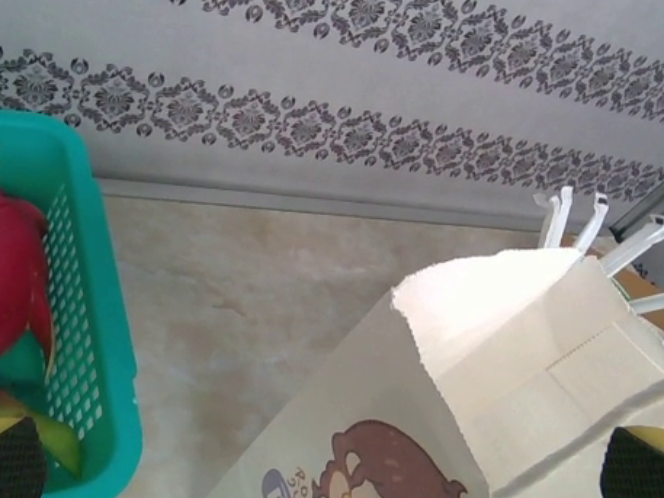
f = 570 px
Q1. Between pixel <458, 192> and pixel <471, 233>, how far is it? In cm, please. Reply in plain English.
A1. It comes to 5.6 cm.

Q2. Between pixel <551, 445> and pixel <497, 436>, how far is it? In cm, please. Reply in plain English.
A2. It comes to 2.4 cm.

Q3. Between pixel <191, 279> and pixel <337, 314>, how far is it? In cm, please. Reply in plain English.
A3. It comes to 13.6 cm.

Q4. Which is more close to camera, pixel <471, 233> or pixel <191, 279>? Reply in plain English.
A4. Going with pixel <191, 279>.

